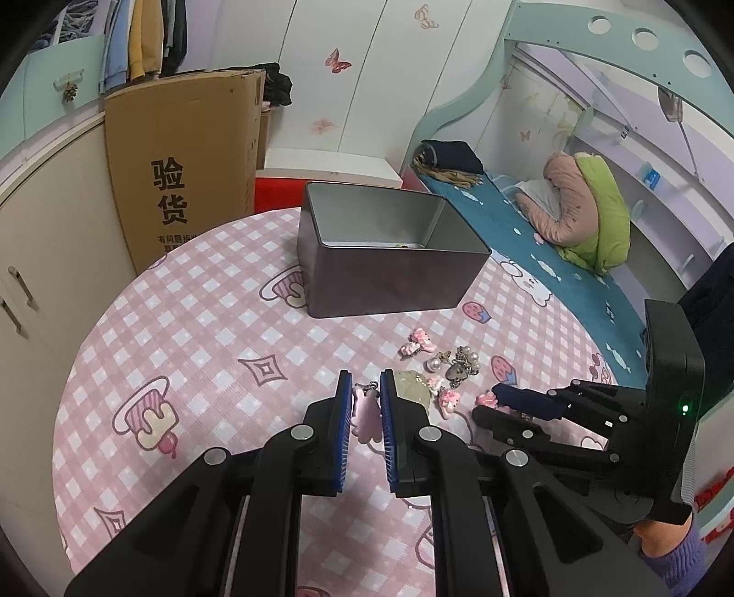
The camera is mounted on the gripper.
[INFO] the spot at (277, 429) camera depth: 15cm
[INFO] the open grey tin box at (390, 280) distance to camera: 21cm
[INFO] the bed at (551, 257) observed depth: 113cm
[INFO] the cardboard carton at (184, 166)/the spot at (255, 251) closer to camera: the spot at (255, 251)
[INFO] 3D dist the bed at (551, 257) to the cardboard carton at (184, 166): 148cm
